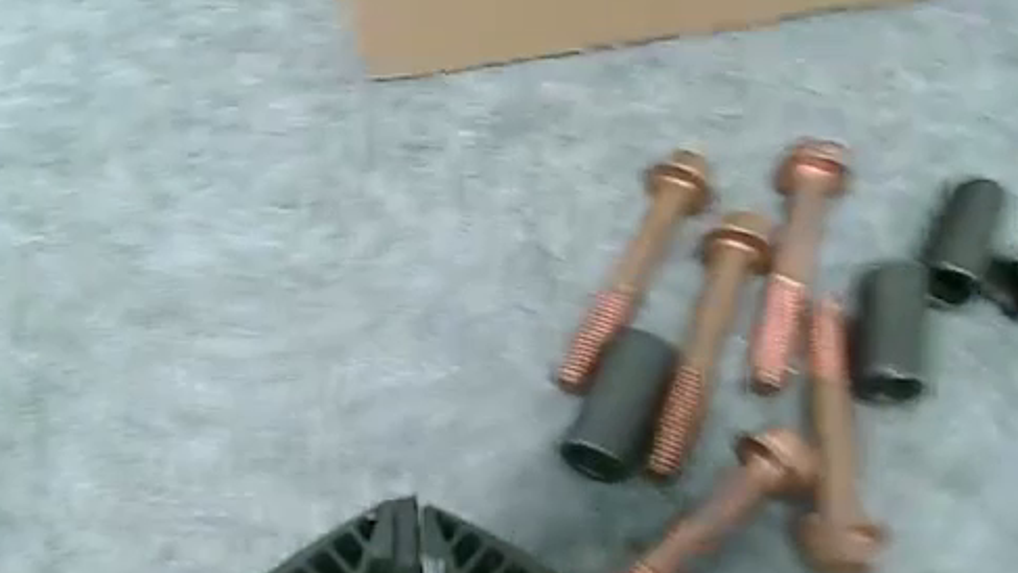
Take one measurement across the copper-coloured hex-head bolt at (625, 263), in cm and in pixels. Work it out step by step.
True span ≈ 6.4 cm
Endpoints: (564, 355), (699, 156)
Span in the image = √((699 − 564)² + (355 − 156)²) = 240 px
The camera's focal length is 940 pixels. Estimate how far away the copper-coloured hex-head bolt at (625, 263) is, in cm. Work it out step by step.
Depth = focal length × true span / span in the image = 940 × 6.4 / 240 = 25.1 cm
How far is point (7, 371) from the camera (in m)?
0.24
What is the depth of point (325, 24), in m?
0.30
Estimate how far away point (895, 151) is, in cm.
27.2
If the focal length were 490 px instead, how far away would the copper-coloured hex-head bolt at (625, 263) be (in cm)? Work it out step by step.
Depth = focal length × true span / span in the image = 490 × 6.4 / 240 = 13.1 cm
